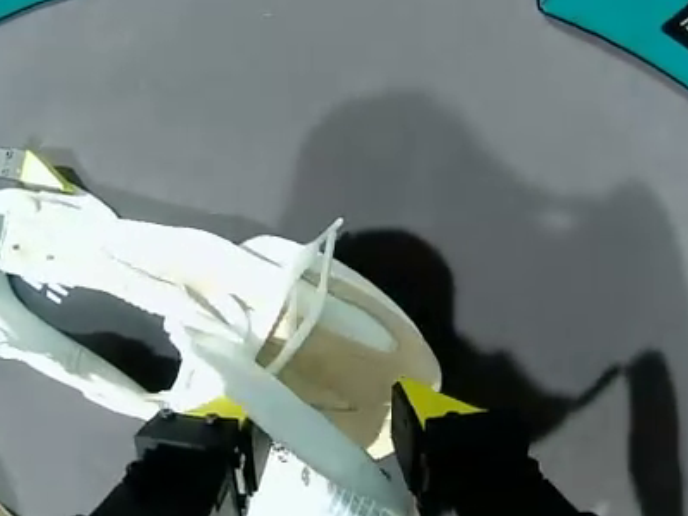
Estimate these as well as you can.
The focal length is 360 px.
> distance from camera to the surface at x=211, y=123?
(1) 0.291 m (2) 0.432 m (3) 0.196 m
(3)
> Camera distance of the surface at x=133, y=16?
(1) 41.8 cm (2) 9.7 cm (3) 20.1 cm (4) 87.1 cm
(3)
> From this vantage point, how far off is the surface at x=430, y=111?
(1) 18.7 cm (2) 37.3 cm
(1)
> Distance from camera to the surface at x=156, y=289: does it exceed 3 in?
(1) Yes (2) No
(1)
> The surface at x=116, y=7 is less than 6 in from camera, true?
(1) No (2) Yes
(1)
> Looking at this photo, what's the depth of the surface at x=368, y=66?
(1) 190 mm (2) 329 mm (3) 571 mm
(1)
